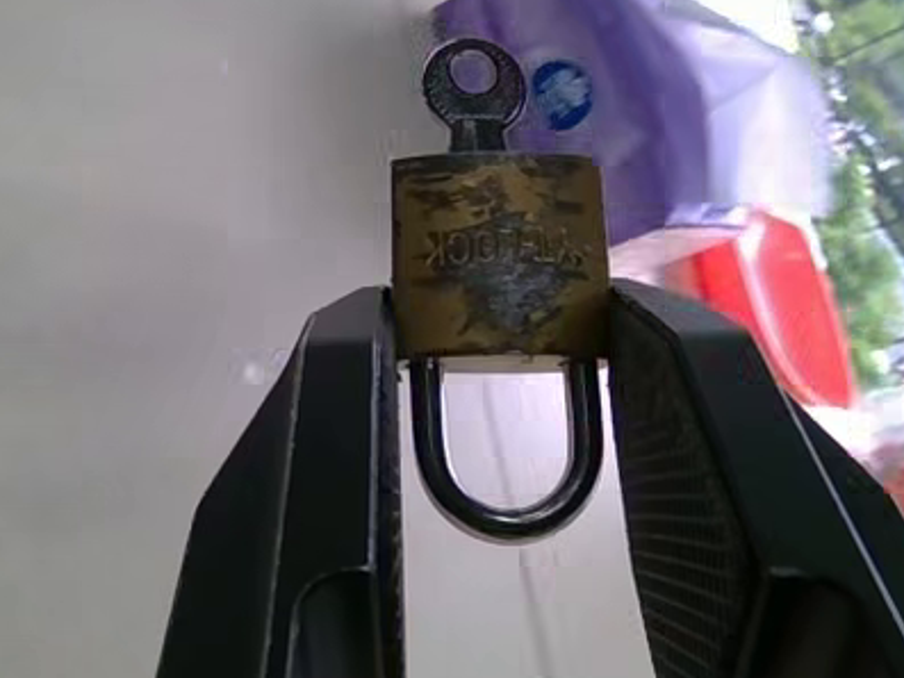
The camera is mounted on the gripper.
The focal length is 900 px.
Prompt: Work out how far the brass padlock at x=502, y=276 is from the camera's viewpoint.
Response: The brass padlock at x=502, y=276 sits about 3.8 inches away.

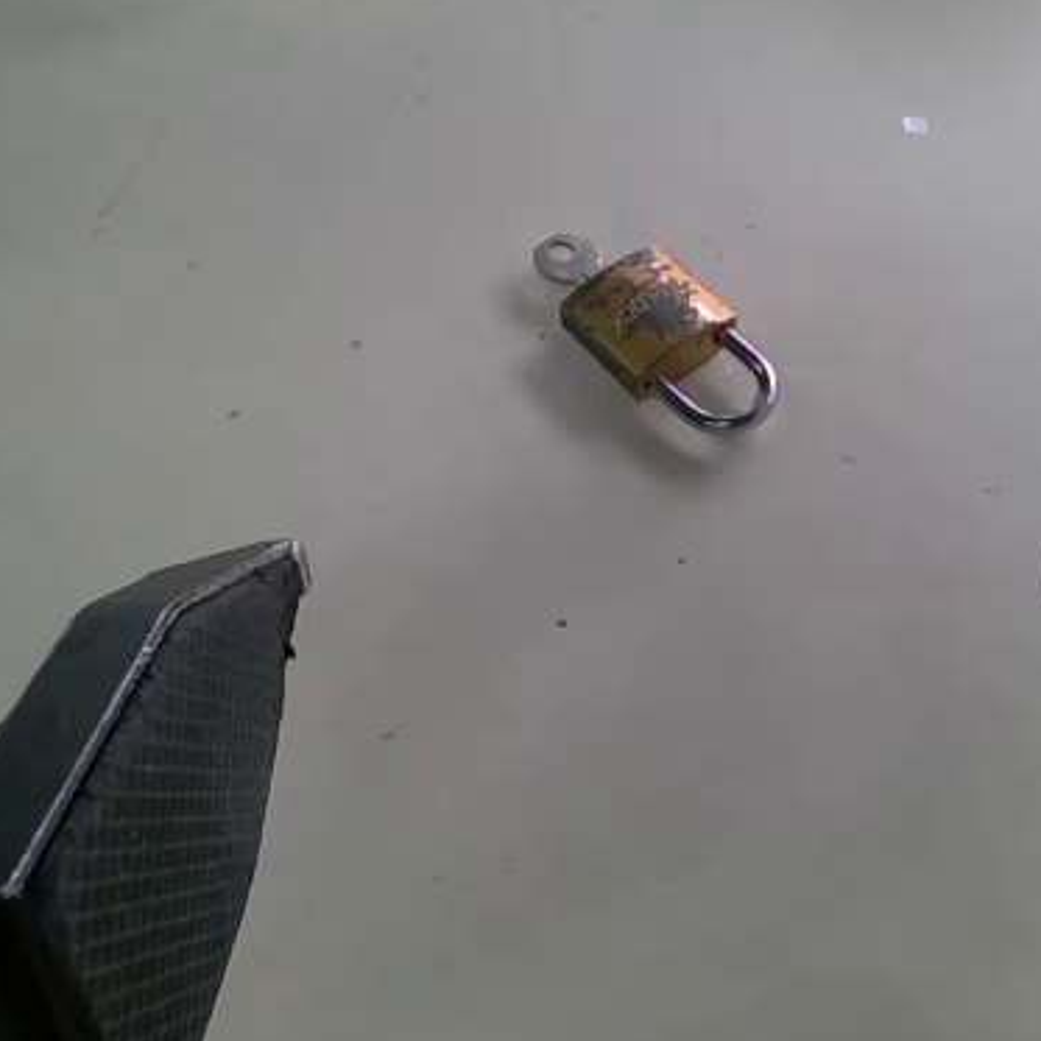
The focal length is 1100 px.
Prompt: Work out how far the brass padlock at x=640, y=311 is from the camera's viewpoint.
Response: The brass padlock at x=640, y=311 sits about 7.8 inches away.

